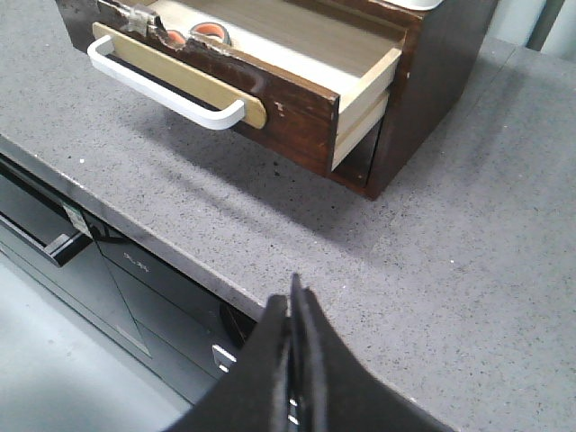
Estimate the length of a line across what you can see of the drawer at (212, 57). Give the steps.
Real span ≈ 27.4 cm
Edges: (94, 24), (385, 106)
Span in the image = √((385 − 94)² + (106 − 24)²) = 302 px
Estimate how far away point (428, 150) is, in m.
0.549
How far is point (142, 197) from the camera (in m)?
0.487
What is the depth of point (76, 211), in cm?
59.9
